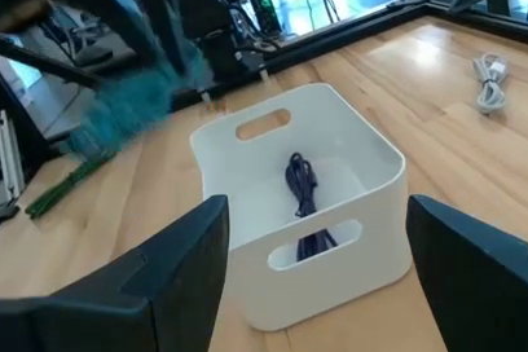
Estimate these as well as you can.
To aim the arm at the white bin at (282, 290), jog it 0.5 inches to the left and 5.0 inches down.
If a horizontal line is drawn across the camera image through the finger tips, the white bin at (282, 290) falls below it.
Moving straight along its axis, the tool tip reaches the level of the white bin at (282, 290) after 4.6 inches.
